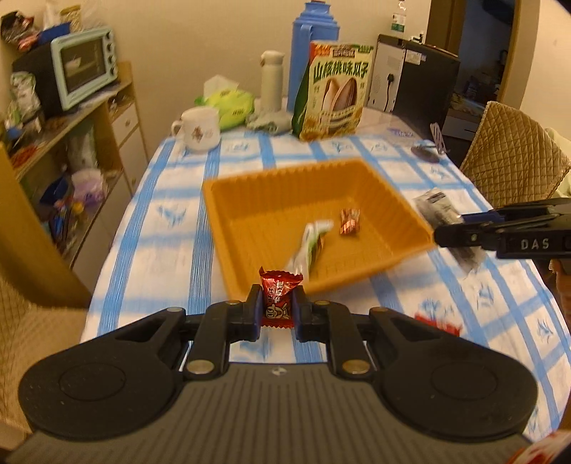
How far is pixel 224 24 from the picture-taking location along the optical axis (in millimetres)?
948

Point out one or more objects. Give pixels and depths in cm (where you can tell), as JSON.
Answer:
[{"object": "small brown-red candy", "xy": [349, 221], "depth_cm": 39.9}, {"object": "large sunflower-seed bag", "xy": [335, 93], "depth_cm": 55.6}, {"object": "red wrapped candy", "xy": [279, 289], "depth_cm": 14.2}, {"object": "green-white packet", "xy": [308, 246], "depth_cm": 34.2}, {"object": "toaster oven", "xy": [85, 64], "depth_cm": 74.5}, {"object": "red wrapper", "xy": [437, 323]}]

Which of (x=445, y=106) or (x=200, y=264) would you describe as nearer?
(x=200, y=264)

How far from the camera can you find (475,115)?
8.513ft

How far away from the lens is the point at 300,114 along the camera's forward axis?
0.575 meters

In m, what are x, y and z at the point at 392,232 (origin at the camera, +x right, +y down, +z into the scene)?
(0.172, 0.009, 0.380)

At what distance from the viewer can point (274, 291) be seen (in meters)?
0.142

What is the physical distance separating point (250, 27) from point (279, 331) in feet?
4.103

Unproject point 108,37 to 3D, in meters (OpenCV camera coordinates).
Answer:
(-0.788, -0.874, 0.804)

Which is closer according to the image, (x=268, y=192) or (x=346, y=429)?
(x=346, y=429)

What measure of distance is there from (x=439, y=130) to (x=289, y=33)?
0.855 meters

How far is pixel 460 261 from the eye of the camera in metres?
0.187

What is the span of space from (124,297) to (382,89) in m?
1.264

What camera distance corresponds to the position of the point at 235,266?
29.3 cm

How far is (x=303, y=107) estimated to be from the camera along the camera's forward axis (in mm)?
554

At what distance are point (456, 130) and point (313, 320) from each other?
3.759 metres

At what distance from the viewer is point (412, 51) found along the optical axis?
31.51 inches

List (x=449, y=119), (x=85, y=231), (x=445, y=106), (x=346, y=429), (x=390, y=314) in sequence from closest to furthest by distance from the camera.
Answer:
(x=346, y=429), (x=390, y=314), (x=85, y=231), (x=445, y=106), (x=449, y=119)
